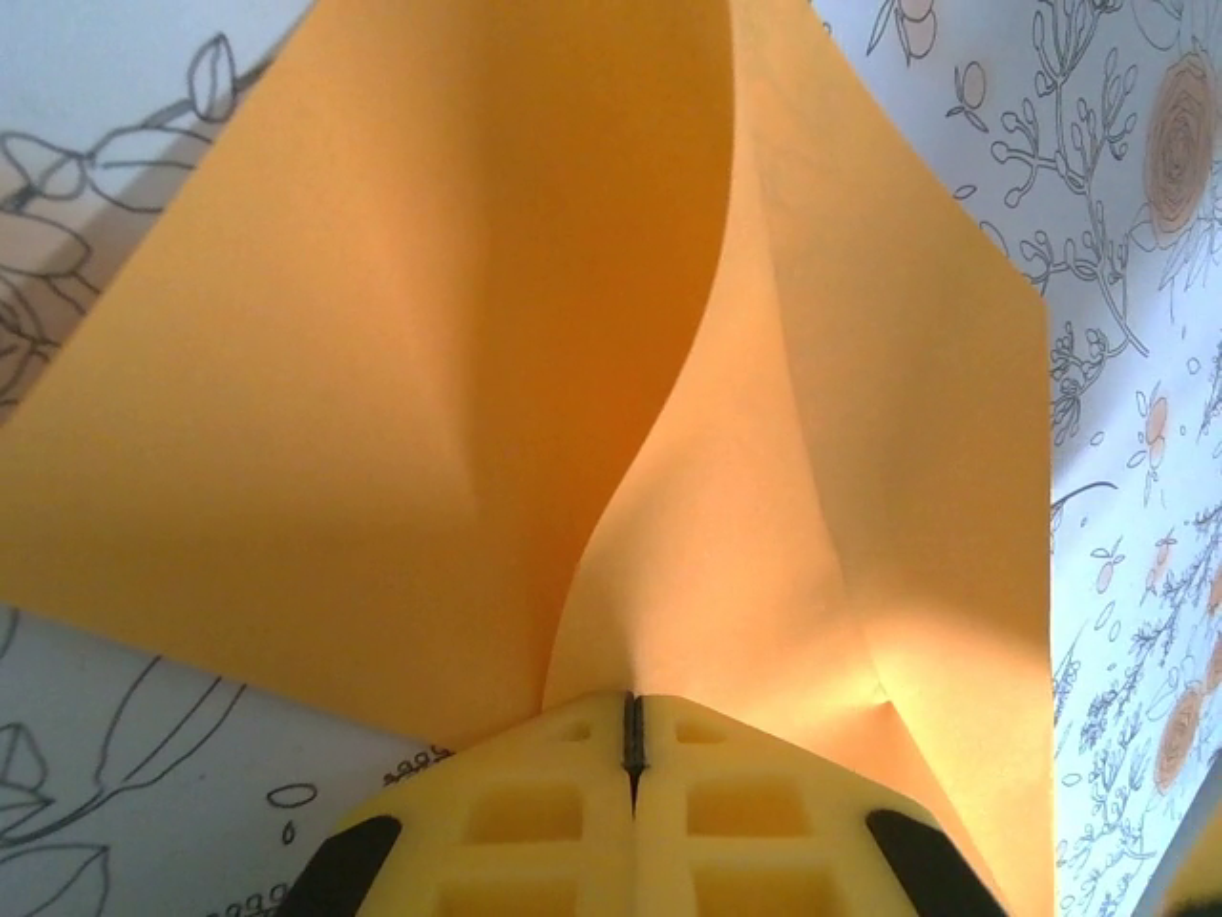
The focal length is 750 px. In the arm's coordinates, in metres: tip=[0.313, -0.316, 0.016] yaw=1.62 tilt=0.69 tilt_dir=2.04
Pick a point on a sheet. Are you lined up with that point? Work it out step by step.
Sheet: pixel (384, 383)
Where the gripper would land if lowered vertically: (627, 728)
Offset right in the picture ≈ -0.028 m
Offset up in the picture ≈ 0.046 m
Picture right, in the arm's axes = (cos(yaw), sin(yaw)) = (cos(1.62), sin(1.62)) = (-0.049, 0.999)
Picture up, in the arm's axes = (-sin(yaw), cos(yaw)) = (-0.999, -0.049)
Move = offset right × picture right + offset up × picture up = -0.028 × (-0.049, 0.999) + 0.046 × (-0.999, -0.049) = (-0.045, -0.030) m
Target = tip + move = (0.313, -0.316) + (-0.045, -0.030) = (0.268, -0.346) m
Distance to move = √((-0.045)² + (-0.030)²) = 0.054 m
Lined up (within 0.02 m)? 0.054 ≥ 0.02, so no
